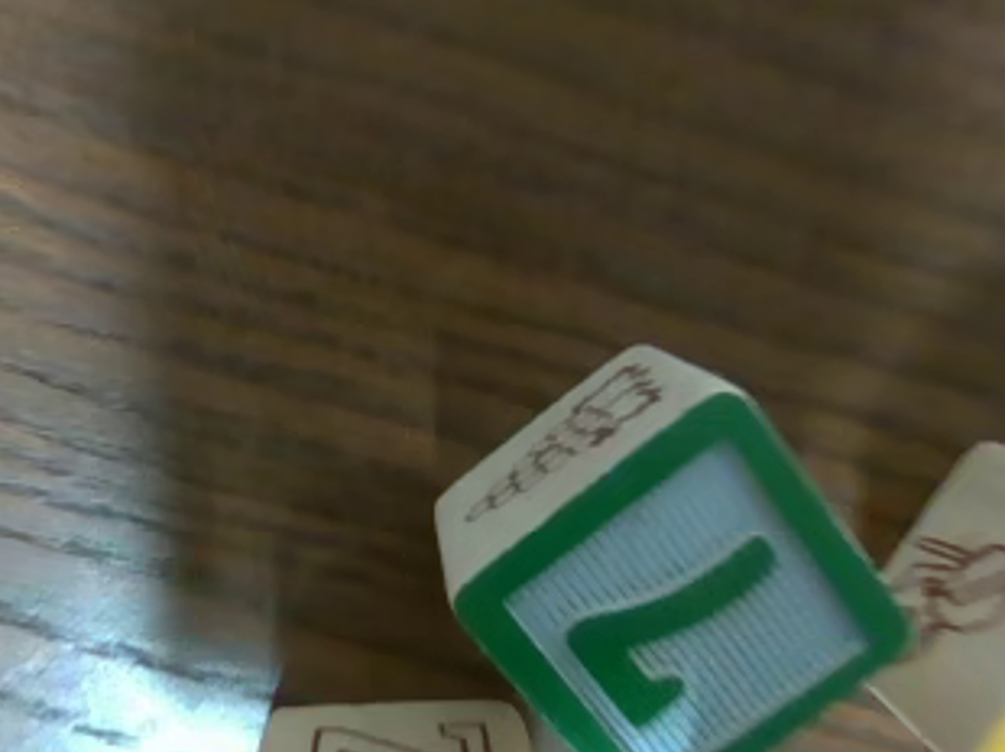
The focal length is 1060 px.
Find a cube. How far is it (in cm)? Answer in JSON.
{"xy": [666, 591], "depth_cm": 8.8}
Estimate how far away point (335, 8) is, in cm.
10.5
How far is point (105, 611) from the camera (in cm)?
11.9
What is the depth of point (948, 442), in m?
0.117
